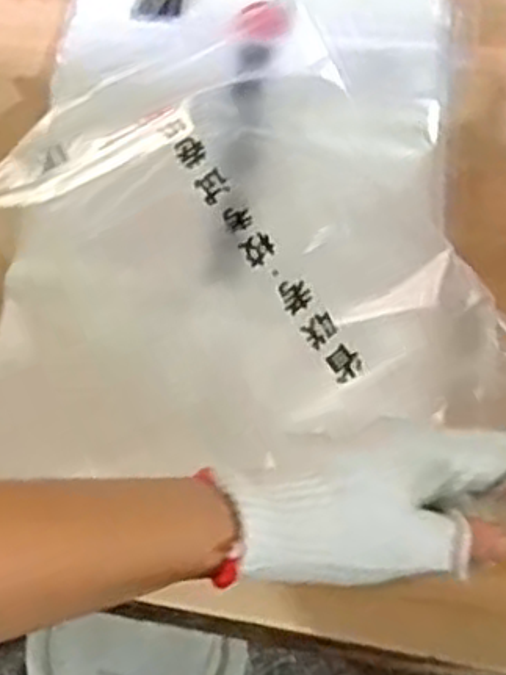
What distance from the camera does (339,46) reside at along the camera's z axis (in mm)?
741

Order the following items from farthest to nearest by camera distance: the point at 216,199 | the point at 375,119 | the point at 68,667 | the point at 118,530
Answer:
the point at 68,667 → the point at 375,119 → the point at 216,199 → the point at 118,530

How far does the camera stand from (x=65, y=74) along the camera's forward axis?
748 mm

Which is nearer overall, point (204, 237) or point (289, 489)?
point (289, 489)

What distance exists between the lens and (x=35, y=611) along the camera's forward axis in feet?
1.295

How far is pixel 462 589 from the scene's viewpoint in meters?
0.588

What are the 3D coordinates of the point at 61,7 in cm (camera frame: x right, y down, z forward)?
(-16.1, -27.9, 80.9)

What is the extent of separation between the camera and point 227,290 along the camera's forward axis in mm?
630

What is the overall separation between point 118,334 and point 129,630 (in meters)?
0.596

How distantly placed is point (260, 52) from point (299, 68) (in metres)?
0.052

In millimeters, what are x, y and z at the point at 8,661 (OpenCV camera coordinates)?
(-339, 449, 1347)

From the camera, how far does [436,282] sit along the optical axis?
0.535 m

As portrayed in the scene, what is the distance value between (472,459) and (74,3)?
552mm

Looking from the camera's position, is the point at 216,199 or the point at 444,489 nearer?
the point at 444,489

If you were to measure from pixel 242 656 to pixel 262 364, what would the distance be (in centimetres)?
62.7

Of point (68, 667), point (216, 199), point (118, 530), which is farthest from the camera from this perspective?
point (68, 667)

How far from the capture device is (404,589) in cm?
59.0

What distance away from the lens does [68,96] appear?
28.51 inches

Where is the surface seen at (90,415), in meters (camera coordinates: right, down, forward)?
(-0.105, 0.050, 0.628)

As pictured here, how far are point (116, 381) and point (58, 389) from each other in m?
0.039

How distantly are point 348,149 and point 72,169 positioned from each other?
0.645ft

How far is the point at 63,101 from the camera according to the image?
72.0 centimetres

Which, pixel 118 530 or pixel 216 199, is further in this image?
pixel 216 199
